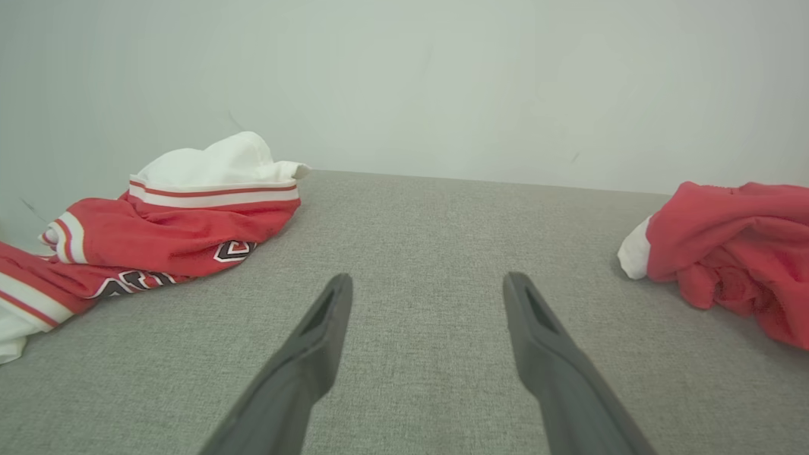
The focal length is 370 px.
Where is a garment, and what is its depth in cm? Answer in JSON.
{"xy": [779, 259], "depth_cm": 24.1}
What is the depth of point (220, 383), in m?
0.214
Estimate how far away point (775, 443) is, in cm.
20.4
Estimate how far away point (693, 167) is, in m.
0.664
